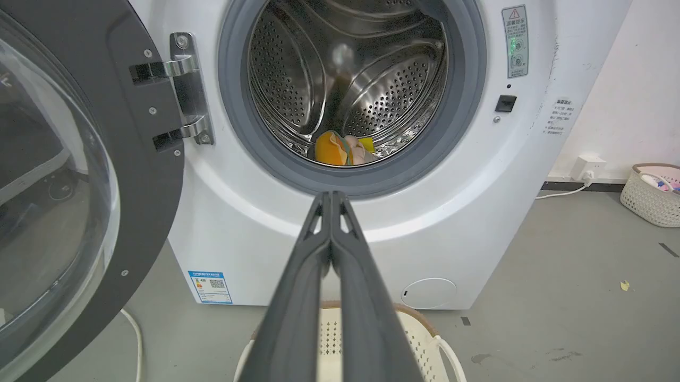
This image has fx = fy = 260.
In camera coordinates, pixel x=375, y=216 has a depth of 18 inches.
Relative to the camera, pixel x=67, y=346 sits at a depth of 10 inches.
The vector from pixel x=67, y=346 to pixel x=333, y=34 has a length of 28 inches.
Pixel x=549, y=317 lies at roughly 23 inches from the camera.
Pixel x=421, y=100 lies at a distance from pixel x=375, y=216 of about 17 inches.
